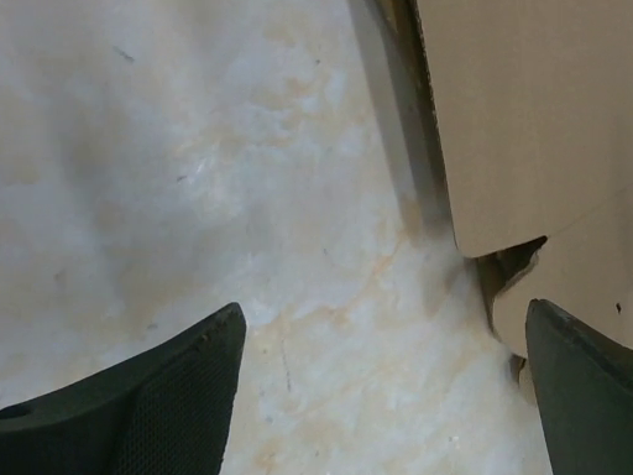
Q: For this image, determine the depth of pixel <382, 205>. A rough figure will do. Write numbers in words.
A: twenty-two centimetres
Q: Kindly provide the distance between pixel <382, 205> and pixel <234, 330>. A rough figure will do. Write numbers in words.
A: ten centimetres
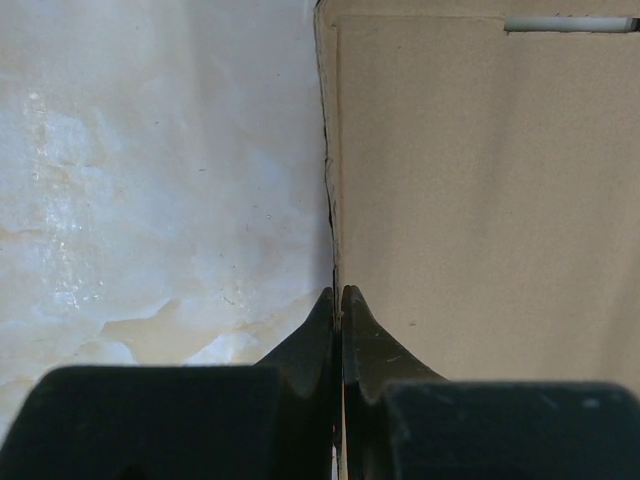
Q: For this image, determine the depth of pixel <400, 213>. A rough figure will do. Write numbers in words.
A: seventeen centimetres
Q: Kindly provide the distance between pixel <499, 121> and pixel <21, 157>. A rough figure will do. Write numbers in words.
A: sixteen centimetres
